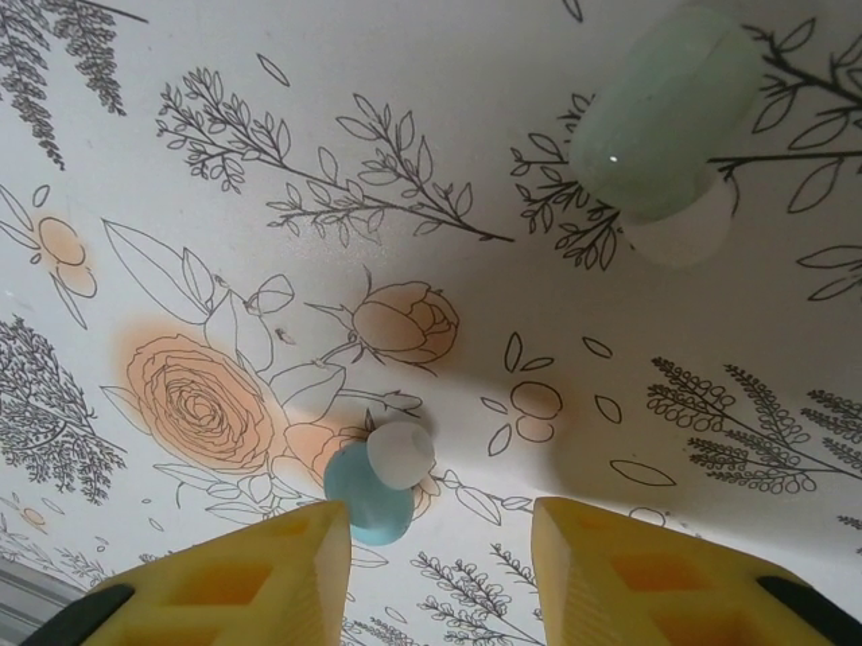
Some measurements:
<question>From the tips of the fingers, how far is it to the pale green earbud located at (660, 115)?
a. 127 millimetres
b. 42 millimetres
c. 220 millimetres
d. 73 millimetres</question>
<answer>d.</answer>
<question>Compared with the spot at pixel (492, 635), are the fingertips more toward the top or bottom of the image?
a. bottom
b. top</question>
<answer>b.</answer>
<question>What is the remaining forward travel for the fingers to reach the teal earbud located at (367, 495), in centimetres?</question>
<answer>0.9 centimetres.</answer>
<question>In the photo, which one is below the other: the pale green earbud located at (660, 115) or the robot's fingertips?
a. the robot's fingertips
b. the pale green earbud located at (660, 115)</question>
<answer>a.</answer>
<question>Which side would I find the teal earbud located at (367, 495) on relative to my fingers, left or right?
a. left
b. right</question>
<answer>a.</answer>
